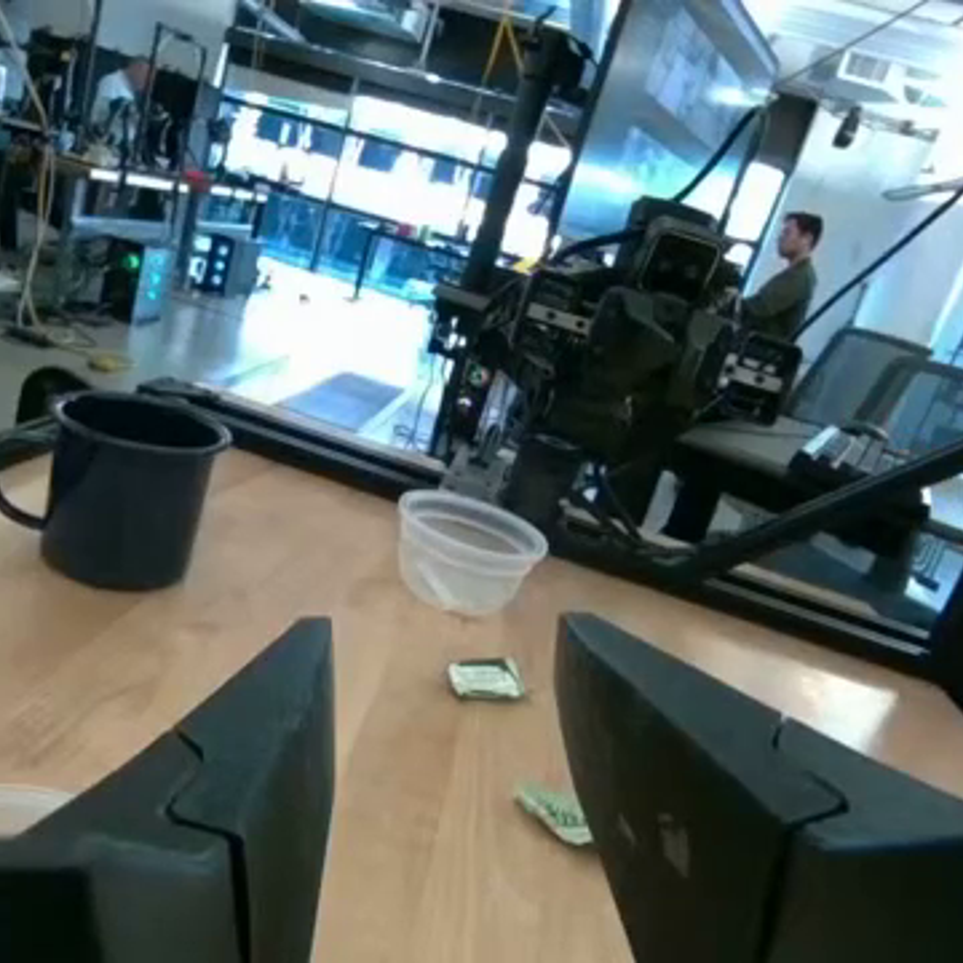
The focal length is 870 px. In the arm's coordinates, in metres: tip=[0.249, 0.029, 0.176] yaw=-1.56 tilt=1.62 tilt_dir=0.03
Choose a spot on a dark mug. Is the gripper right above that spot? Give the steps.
Dark mug: pixel (148, 533)
Where the gripper would land: below the picture
Gap right in the picture ≈ -0.094 m
Gap up in the picture ≈ 0.353 m
Picture right, in the arm's axes = (cos(yaw), sin(yaw)) = (cos(-1.56), sin(-1.56)) = (0.011, -1.000)
Picture up, in the arm's axes = (-sin(yaw), cos(yaw)) = (1.000, 0.011)
Move = gap right × picture right + gap up × picture up = -0.094 × (0.011, -1.000) + 0.353 × (1.000, 0.011) = (0.352, 0.098) m
New position = tip + move = (0.249, 0.029) + (0.352, 0.098) = (0.601, 0.127) m
Distance to move = √(0.352² + 0.098²) = 0.365 m
Lined up (within 0.02 m)? 0.365 ≥ 0.02, so no
